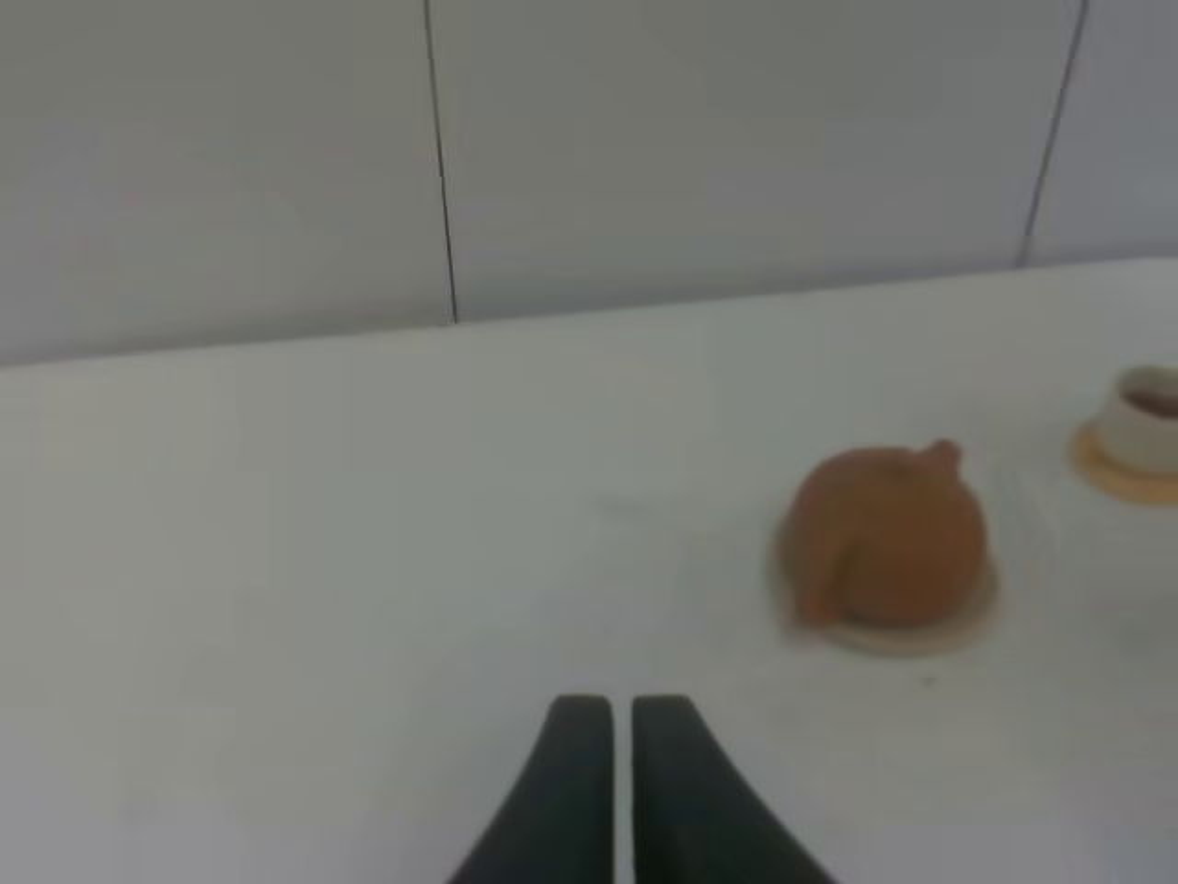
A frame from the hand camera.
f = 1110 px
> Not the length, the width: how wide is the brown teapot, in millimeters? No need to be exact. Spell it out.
ninety-four millimetres
